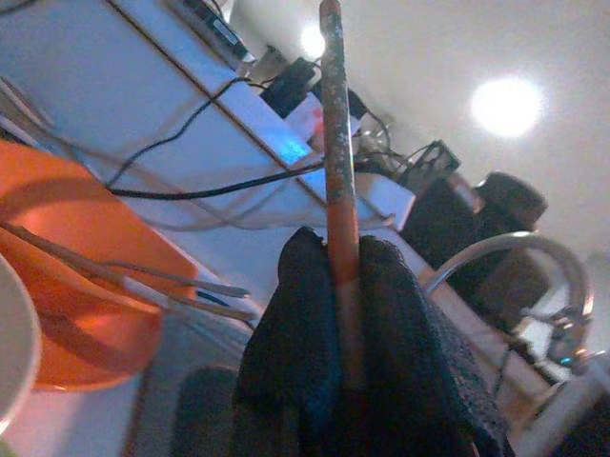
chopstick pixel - [336, 143]
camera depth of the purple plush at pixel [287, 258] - no purple plush in view
